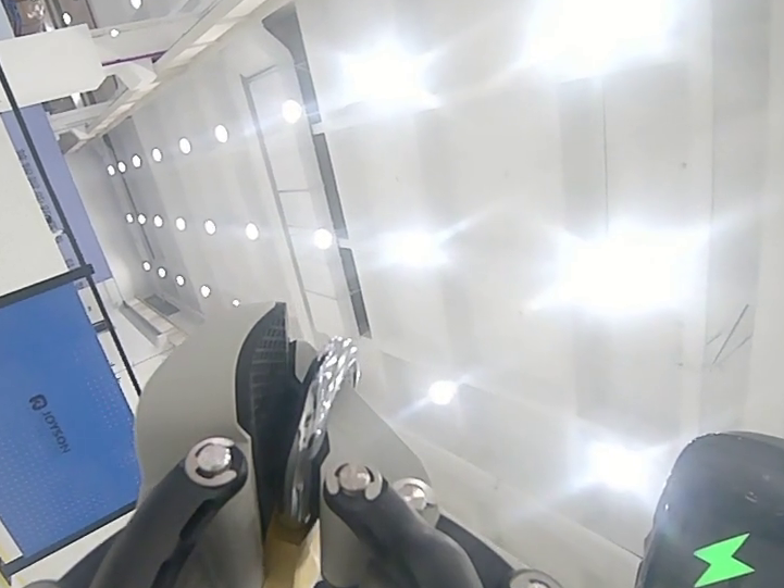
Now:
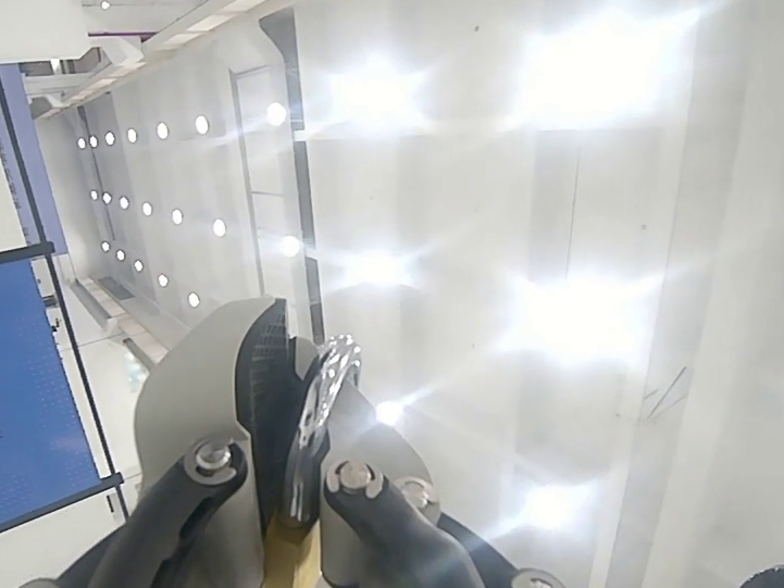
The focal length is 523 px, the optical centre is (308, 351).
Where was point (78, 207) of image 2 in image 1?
[116, 231]
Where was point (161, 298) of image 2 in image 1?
[205, 308]
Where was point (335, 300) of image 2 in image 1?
[375, 286]
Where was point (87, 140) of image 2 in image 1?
[115, 166]
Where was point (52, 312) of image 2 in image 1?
[104, 336]
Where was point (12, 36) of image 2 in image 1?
[31, 78]
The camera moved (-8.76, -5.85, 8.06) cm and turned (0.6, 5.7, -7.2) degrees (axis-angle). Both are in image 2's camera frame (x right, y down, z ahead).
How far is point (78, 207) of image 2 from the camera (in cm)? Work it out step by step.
In image 1: (116, 231)
Lens distortion: small
Without the rotation = (116, 231) rotated by (-0.6, -5.7, 7.2) degrees = (72, 205)
Disparity in x = 72 - 78 = -6 px, too small to triangulate
Estimated depth ≈ 945.9 cm
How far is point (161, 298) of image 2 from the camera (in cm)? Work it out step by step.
In image 1: (205, 308)
Lens distortion: small
Without the rotation = (205, 308) rotated by (-0.6, -5.7, 7.2) degrees = (156, 296)
Disparity in x = 156 - 161 = -5 px, too small to triangulate
Estimated depth ≈ 961.0 cm
